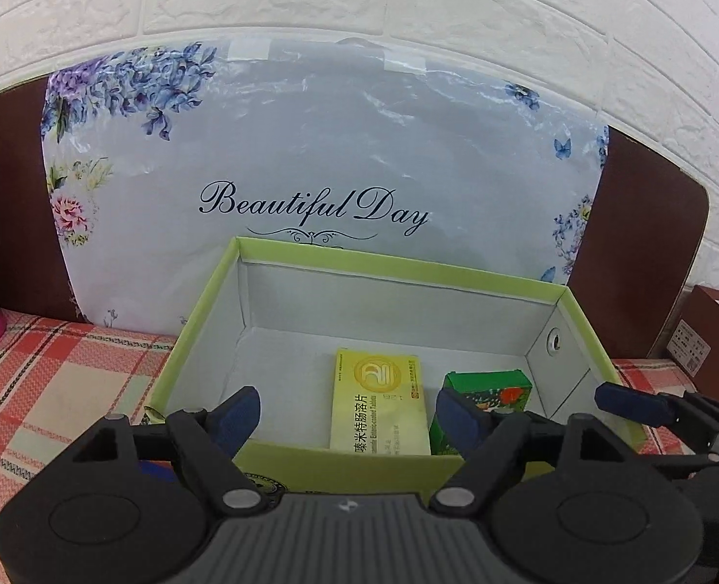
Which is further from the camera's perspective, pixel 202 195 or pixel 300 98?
pixel 202 195

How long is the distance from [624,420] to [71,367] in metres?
0.433

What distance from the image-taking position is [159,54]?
190 mm

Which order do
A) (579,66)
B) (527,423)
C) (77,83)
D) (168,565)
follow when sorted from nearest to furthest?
(168,565) → (527,423) → (77,83) → (579,66)

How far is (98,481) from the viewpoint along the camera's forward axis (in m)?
0.052

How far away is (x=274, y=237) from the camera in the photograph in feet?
0.884

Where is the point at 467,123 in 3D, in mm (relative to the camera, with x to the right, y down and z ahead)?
(78, -121, 232)

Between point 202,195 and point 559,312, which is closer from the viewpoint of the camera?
point 202,195

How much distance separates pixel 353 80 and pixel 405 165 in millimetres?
72

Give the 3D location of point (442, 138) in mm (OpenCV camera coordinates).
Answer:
(59, -109, 237)

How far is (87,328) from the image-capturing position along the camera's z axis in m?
0.287

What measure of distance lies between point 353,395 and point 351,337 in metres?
0.072

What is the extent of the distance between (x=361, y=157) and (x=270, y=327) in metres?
0.159

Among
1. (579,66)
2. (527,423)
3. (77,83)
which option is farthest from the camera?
(579,66)

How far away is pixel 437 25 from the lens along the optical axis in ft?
0.694

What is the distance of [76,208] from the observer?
0.234m

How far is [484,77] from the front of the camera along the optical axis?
8.59 inches

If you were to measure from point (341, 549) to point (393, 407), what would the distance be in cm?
19.9

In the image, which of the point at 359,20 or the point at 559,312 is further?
the point at 559,312

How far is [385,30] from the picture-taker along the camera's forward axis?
0.214 metres

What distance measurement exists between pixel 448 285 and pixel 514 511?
242 mm

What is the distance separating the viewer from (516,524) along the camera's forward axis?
50 mm

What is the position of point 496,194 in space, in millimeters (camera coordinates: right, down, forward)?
(106, -76, 260)
